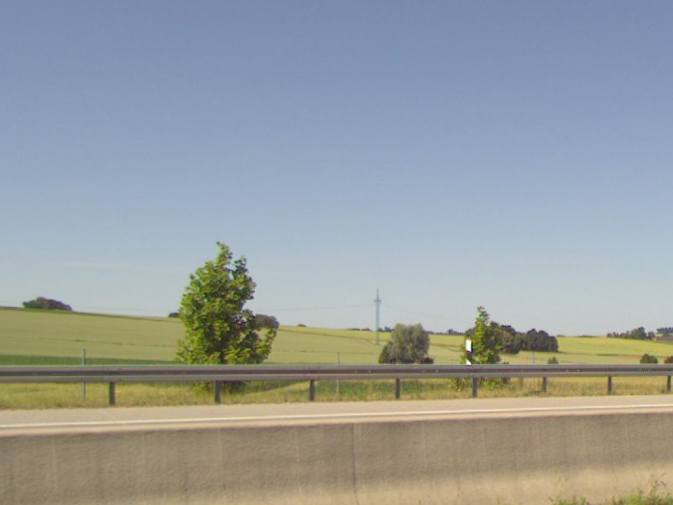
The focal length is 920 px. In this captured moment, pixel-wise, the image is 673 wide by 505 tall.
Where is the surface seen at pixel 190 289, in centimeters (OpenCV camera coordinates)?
(-353, 94, 2377)

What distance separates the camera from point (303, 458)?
252 inches

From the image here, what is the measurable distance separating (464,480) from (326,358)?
43.1ft

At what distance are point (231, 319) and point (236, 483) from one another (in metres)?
18.2

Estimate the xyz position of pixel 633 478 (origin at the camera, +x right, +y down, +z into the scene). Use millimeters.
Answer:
(2485, 1815, 7348)

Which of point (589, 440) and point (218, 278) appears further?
point (218, 278)

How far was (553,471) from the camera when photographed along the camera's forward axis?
7.10m

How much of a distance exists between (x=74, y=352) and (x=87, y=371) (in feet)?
7.88

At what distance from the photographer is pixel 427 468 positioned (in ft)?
22.2

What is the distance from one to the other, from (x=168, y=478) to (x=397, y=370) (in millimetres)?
14644

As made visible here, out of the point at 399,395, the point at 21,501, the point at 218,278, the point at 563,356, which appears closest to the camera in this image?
the point at 21,501

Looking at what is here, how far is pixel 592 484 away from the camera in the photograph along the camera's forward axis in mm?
7198

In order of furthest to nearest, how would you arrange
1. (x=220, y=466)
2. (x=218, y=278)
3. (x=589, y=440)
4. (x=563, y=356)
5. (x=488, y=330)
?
(x=488, y=330), (x=218, y=278), (x=563, y=356), (x=589, y=440), (x=220, y=466)

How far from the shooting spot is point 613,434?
24.6ft

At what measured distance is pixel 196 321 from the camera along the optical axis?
79.2 ft

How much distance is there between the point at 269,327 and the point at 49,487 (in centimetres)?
1899

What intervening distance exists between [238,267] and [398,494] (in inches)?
719

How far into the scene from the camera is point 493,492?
682 centimetres

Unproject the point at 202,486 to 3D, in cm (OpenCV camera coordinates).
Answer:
(-86, 147, 611)

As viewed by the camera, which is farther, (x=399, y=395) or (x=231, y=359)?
(x=231, y=359)

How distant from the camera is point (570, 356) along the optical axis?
73.3 ft

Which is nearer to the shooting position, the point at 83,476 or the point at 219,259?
the point at 83,476

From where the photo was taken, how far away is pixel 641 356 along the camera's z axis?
23.1 m
